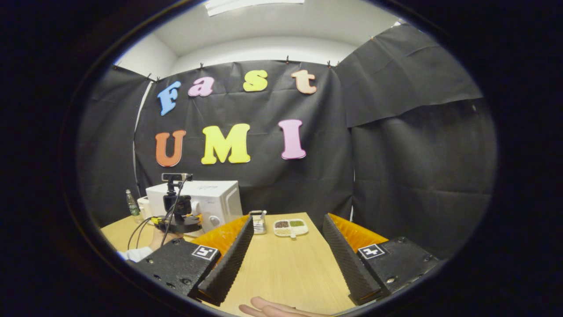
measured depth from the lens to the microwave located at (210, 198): 45.5 cm.
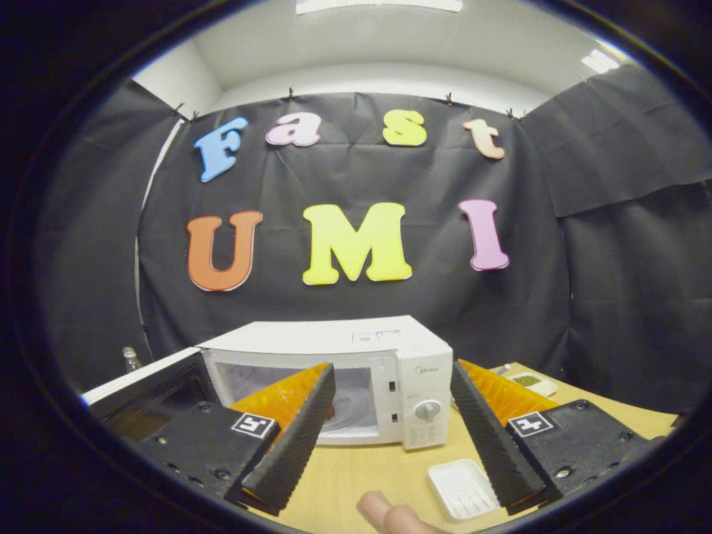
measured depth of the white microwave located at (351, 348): 35.4 cm.
